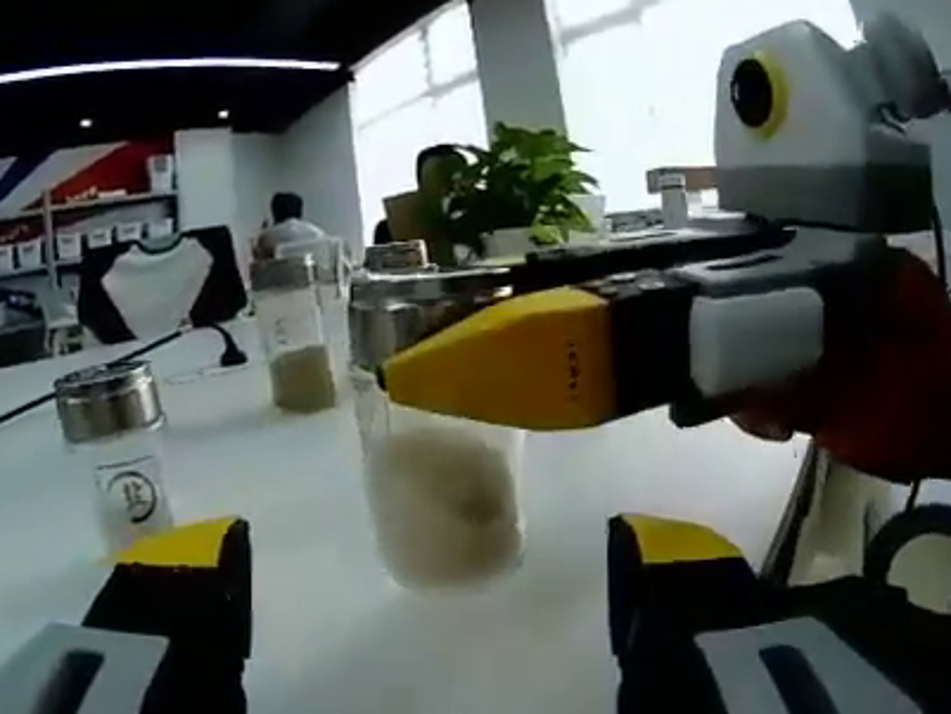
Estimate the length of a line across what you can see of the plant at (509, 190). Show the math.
Physical size ≈ 26.3 cm
Edges: (449, 183), (569, 198)
Size in the image = sqrt((569 - 449)^2 + (198 - 183)^2) = 121 px
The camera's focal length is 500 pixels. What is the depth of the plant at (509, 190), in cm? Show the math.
Distance = focal length * physical size / size in the image = 500 * 26.3 / 121 = 108.7 cm
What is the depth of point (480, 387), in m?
0.10
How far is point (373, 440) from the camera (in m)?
0.12
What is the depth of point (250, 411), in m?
0.39
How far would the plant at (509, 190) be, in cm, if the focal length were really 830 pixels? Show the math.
Distance = focal length * physical size / size in the image = 830 * 26.3 / 121 = 180.4 cm
